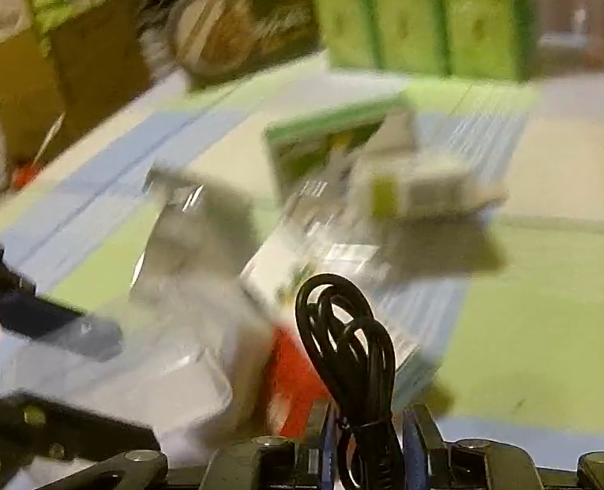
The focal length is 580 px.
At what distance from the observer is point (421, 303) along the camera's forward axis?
335mm

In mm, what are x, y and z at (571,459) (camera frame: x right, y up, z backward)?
(115, -93, -225)

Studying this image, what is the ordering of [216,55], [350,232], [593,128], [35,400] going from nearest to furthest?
[35,400] < [350,232] < [593,128] < [216,55]

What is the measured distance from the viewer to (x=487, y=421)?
0.254m

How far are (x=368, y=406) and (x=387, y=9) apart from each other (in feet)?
1.915

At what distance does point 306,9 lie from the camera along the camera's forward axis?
2.463 ft

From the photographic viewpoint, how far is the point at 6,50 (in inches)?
47.24

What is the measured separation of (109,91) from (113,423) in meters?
1.353

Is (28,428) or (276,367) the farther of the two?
(276,367)

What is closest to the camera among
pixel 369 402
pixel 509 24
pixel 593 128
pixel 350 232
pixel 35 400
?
pixel 369 402

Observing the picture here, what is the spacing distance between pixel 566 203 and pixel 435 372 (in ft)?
0.604

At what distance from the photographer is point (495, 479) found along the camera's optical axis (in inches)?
3.10

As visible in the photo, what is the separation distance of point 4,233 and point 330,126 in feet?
1.094

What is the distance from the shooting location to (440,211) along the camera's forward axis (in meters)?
0.337

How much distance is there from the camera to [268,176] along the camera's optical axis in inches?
19.93

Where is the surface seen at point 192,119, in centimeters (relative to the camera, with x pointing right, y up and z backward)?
(-12.6, 14.2, -65.4)

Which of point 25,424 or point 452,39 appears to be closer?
point 25,424

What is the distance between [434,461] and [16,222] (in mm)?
545

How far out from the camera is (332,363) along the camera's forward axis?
0.123 metres

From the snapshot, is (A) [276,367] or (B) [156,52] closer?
(A) [276,367]

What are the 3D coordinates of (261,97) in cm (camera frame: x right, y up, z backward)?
(-4.9, 17.1, -67.4)

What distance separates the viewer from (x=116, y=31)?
4.564 feet

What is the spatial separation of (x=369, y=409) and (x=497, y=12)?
0.539 m
